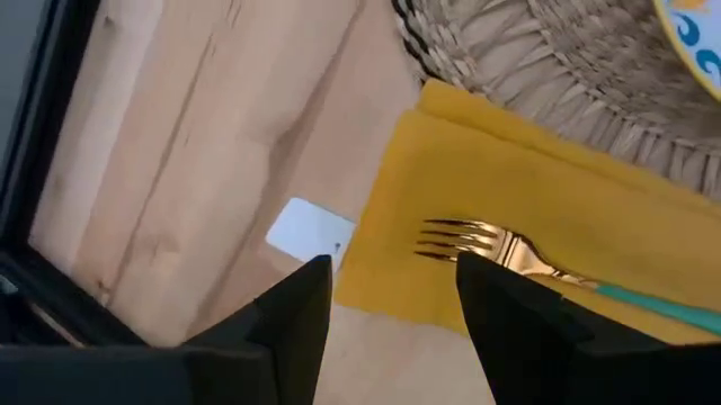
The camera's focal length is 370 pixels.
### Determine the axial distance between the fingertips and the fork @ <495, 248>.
0.077 m along the approach axis.

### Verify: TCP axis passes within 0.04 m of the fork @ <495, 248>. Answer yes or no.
no

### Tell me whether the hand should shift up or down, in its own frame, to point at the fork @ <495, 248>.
It's down.

